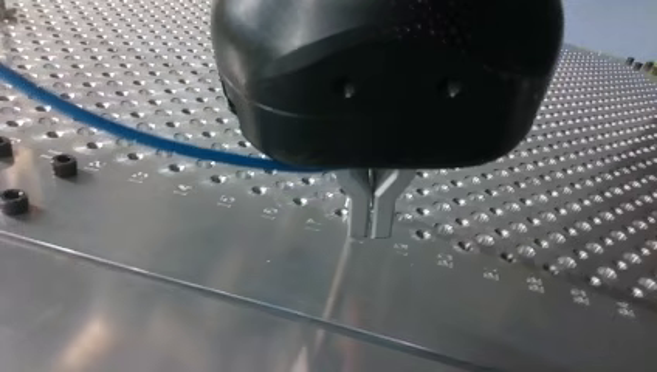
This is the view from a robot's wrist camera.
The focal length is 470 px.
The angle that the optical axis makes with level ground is 31°.
